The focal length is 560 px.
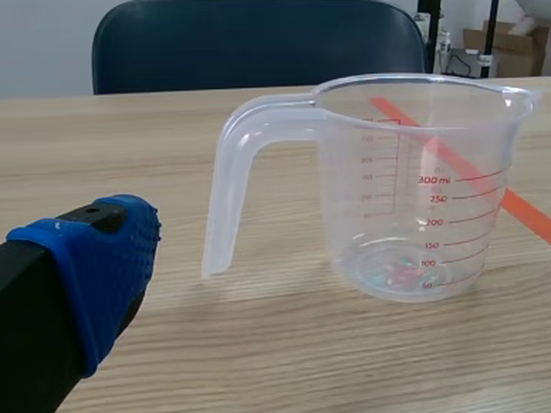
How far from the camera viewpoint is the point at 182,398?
20.2 centimetres

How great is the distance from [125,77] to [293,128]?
21.48 inches

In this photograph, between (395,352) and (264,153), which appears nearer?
(395,352)

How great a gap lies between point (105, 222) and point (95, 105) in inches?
19.25

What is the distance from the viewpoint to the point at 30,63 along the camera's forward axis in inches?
38.31

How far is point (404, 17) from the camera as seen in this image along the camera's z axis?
76.9 cm

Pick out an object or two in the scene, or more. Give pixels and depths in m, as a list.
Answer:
- dark chair (253, 41): 0.750 m

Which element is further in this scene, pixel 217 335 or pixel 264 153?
pixel 264 153

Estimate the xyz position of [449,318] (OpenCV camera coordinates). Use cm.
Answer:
(7.7, 5.0, 24.0)

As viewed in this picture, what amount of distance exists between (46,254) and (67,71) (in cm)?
100.1

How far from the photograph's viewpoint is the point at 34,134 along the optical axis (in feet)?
1.58

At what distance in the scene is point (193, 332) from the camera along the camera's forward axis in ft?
0.77

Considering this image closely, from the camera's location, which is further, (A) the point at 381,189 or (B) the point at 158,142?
(B) the point at 158,142

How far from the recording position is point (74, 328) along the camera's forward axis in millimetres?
95

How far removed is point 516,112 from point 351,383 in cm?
13.2

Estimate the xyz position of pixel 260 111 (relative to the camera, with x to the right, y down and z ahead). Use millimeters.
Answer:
(-6, -40, 238)

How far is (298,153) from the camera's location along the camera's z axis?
43.2cm

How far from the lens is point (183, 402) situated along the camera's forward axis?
0.20 meters
